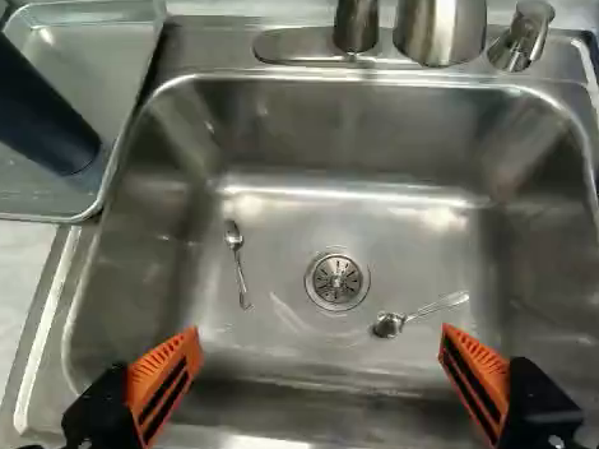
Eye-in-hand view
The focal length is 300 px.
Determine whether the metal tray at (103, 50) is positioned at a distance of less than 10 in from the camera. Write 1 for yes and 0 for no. 0
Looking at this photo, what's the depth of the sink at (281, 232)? approximately 55.2 cm
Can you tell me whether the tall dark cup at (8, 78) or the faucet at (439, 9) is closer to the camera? the faucet
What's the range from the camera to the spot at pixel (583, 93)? approximately 36.3 cm
